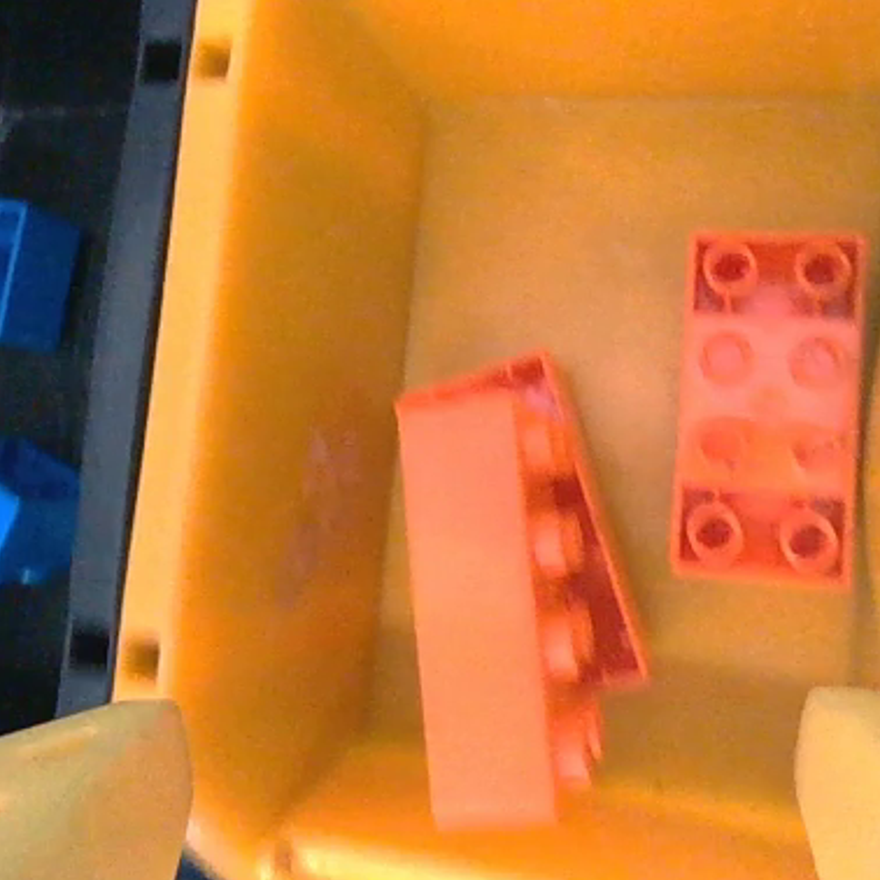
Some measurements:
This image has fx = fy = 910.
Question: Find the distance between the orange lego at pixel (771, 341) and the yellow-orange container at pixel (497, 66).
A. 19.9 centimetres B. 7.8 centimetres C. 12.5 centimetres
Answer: B

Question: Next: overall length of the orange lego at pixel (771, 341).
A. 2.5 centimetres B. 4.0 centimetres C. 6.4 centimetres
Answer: C

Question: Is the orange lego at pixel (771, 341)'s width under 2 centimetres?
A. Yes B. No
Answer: B

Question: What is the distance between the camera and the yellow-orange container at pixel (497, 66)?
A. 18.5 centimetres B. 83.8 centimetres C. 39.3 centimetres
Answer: A

